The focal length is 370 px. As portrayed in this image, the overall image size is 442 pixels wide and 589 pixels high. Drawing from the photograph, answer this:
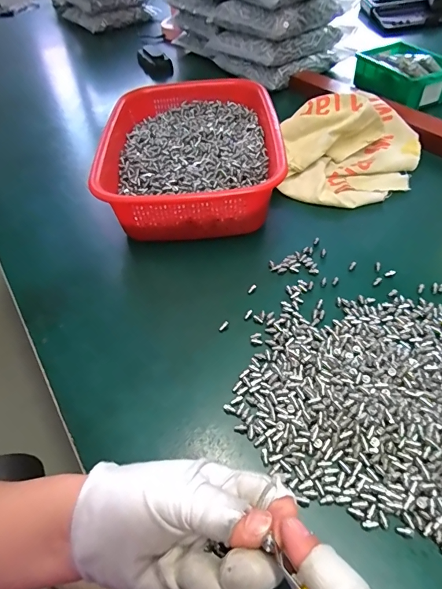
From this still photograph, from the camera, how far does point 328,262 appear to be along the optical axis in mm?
386

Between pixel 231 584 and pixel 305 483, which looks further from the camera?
pixel 305 483

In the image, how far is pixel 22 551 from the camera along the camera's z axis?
217mm

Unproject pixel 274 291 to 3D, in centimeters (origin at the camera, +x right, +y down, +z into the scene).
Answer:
(5.2, -0.3, 36.4)

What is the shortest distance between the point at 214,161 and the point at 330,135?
15.4cm

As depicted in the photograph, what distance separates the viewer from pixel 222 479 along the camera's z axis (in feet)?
0.701

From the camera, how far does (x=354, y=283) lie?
1.201 ft

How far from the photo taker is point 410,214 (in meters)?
0.423

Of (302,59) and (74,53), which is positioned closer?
(302,59)

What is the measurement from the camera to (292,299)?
0.355 meters

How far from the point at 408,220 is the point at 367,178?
0.279ft

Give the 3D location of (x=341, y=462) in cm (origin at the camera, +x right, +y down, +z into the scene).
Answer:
(8.2, 11.5, 25.6)

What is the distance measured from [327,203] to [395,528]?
333 mm

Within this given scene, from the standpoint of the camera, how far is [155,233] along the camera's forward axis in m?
0.410

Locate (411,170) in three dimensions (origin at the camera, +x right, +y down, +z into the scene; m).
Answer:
(0.241, -0.157, 0.474)

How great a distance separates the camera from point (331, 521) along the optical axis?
238 mm

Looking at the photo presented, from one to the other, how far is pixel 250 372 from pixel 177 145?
0.301m

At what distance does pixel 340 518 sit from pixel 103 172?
385mm

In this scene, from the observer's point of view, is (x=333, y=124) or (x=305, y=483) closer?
(x=305, y=483)

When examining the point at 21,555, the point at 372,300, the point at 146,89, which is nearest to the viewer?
the point at 21,555

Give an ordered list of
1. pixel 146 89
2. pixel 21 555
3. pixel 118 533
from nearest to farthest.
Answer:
pixel 118 533
pixel 21 555
pixel 146 89

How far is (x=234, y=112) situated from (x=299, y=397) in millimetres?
419

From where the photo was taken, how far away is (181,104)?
1.810 feet
